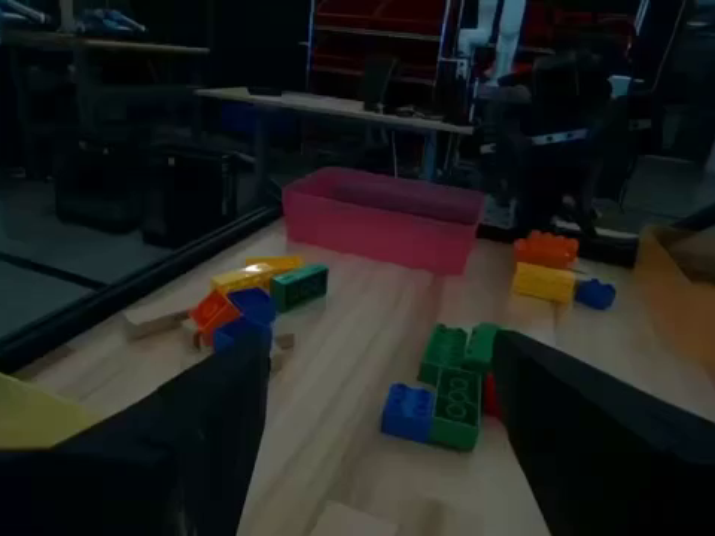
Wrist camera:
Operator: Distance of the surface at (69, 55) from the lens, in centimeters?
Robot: About 320.8 centimeters.
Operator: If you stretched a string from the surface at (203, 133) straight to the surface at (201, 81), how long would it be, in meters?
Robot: Somewhere around 0.394 meters.
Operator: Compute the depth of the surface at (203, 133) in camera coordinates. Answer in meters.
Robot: It's about 3.782 meters away.
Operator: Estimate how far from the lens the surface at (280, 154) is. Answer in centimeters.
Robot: That's 421.8 centimeters.
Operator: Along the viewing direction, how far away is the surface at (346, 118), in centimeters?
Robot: Roughly 281.1 centimeters from the viewpoint.
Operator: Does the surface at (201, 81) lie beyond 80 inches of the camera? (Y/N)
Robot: Y
